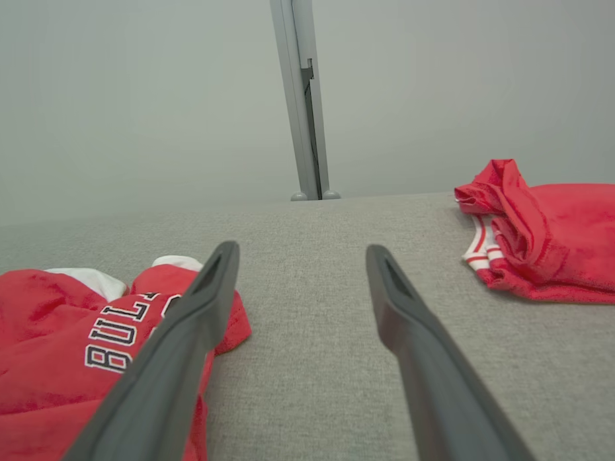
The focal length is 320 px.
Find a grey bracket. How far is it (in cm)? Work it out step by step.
Pixel: (297, 38)
Edges: (286, 101), (321, 96)
Apparent size = sqrt((321 - 286)**2 + (101 - 96)**2) = 35 px
Physical size ~ 6.8 cm
Depth = focal length * physical size / apparent size = 320 * 6.8 / 35 = 62.2 cm
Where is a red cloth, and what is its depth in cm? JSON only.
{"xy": [585, 242], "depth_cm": 22.1}
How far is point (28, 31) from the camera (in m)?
0.621
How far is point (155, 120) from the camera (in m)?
0.685
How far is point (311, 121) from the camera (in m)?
0.665
